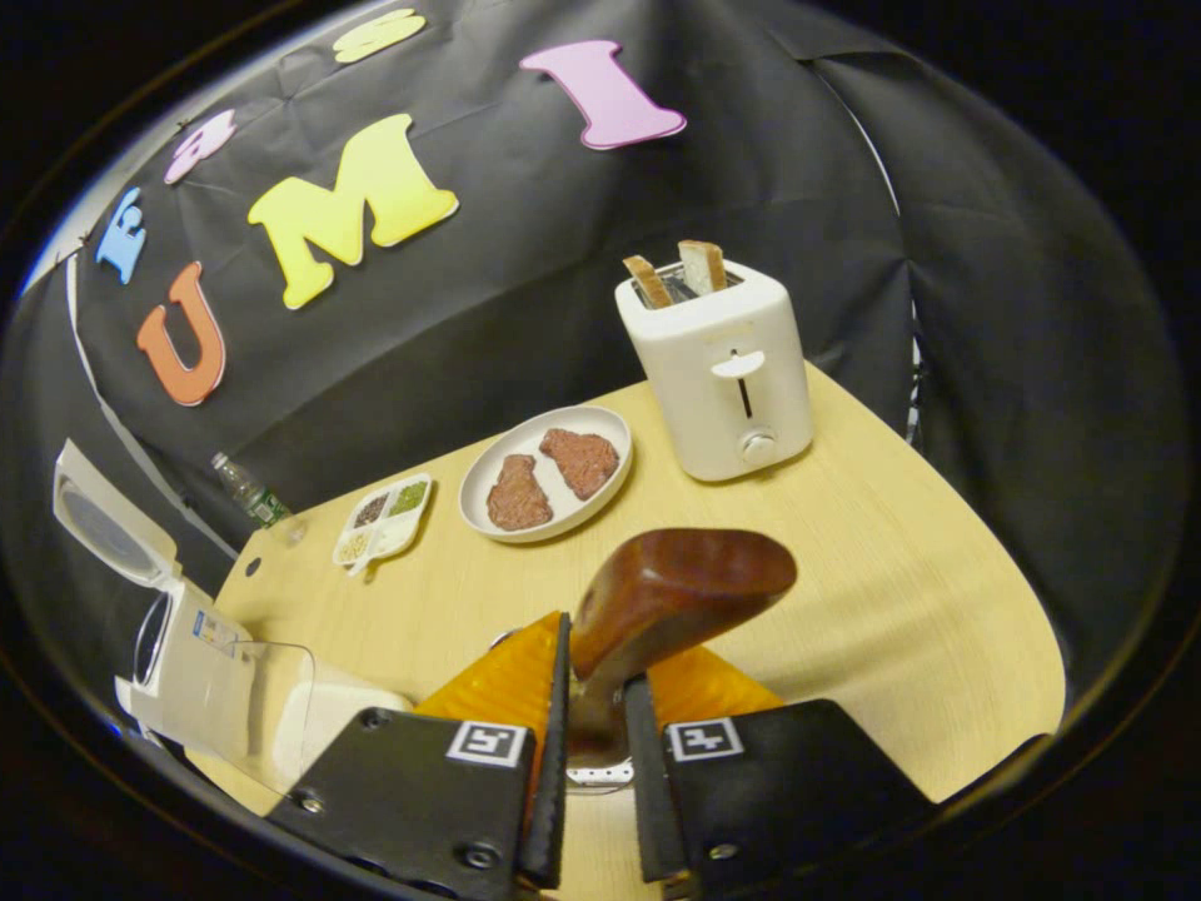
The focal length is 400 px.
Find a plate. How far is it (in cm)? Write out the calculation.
Pixel: (608, 432)
Endpoints: (465, 517), (629, 435)
Apparent size = sqrt((629 - 465)^2 + (517 - 435)^2) = 183 px
True size ≈ 20.7 cm
Depth = focal length * true size / apparent size = 400 * 20.7 / 183 = 45.2 cm
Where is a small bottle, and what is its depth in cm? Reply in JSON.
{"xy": [252, 491], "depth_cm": 51.7}
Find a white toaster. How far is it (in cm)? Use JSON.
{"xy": [721, 363], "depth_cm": 26.1}
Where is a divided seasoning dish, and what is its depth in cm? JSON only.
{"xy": [387, 521], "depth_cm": 50.1}
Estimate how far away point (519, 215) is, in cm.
50.0
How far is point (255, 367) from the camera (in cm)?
56.5
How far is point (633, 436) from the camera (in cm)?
45.6
